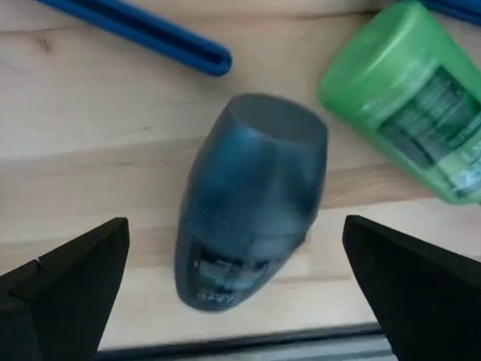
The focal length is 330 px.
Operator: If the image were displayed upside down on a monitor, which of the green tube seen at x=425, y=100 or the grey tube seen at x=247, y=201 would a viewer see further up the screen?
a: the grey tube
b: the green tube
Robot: a
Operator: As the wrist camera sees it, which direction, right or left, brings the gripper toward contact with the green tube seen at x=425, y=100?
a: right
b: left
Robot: a
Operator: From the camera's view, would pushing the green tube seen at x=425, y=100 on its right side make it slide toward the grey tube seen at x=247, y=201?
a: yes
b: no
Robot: a
